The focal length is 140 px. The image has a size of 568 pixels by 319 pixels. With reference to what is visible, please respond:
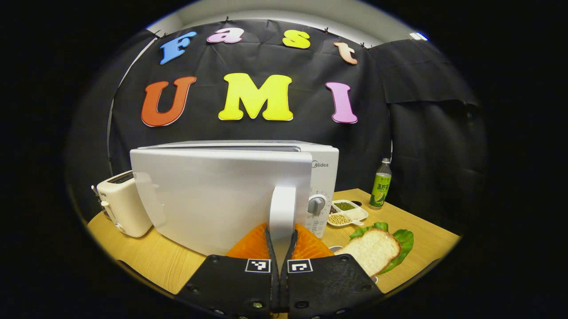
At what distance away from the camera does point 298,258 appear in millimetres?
74

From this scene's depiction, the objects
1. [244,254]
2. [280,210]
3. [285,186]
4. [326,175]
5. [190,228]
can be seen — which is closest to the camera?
[244,254]

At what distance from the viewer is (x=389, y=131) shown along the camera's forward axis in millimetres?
800

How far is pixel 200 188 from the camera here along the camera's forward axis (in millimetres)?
136

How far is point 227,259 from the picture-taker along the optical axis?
6.1 cm

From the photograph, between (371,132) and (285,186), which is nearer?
(285,186)

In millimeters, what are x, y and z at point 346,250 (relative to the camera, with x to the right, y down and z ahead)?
(107, 166, 171)

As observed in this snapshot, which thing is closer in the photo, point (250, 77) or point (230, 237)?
point (230, 237)

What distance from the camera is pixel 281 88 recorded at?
61.0 cm

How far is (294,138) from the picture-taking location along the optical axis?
2.159ft

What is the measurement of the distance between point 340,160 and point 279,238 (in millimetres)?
706

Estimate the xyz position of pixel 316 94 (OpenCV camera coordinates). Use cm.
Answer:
(18.3, -40.4, 65.4)

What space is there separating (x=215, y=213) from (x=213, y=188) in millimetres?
38

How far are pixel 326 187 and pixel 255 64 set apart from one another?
730mm

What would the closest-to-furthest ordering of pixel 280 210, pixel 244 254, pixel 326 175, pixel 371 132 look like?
pixel 244 254
pixel 280 210
pixel 326 175
pixel 371 132

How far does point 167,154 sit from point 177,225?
0.437ft

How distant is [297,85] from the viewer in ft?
2.04

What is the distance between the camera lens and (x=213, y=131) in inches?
22.38

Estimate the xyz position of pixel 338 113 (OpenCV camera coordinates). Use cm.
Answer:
(31.2, -30.2, 69.2)

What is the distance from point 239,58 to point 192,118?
1.420 feet

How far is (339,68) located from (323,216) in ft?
3.12

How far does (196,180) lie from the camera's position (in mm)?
134

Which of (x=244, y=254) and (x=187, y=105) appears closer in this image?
(x=244, y=254)
